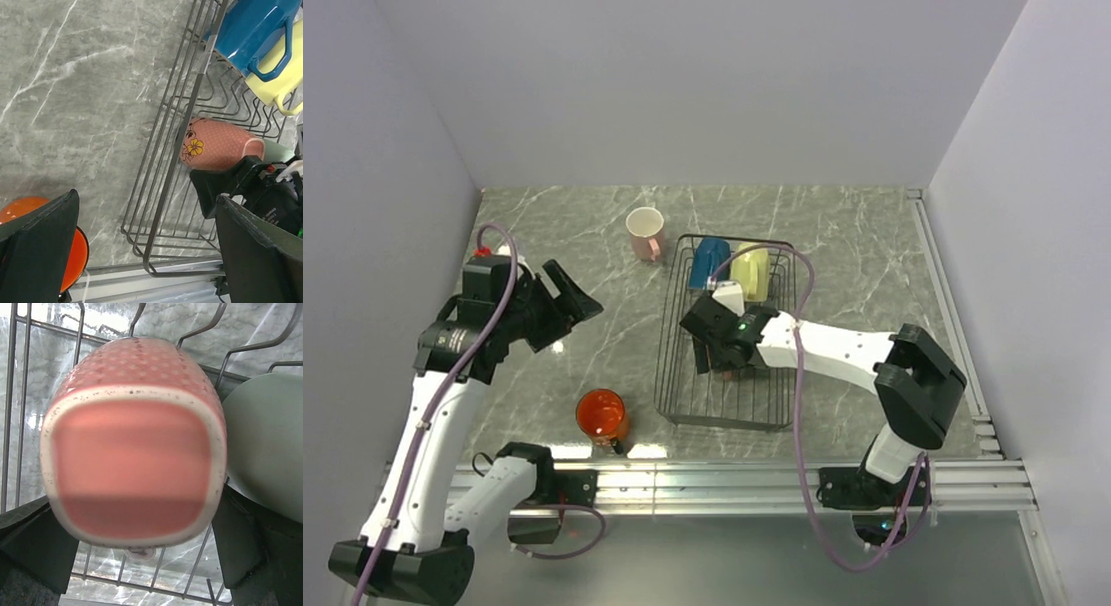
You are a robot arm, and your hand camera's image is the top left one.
Input: Euclidean distance, fingertips → the mint green cup at [280, 151] in m?
Output: about 0.317 m
Input: Sideways, where's the orange cup at [21, 206] compared to the fingertips in m?
Output: left 0.145 m
Input: What advance is still needed to bring the fingertips level with the pink dotted cup at [217, 144] in m?
Output: about 0.179 m
Input: Can you tell me the distance from the gripper's fingers to the blue cup at [257, 26] in m?
Output: about 0.289 m
Input: Tell me whether the pink dotted cup at [217, 144] is left or right of the end effector.
Output: right
Input: how far ahead of the gripper tips is the orange cup at [21, 206] along its axis
Measure in m.
Output: about 0.080 m
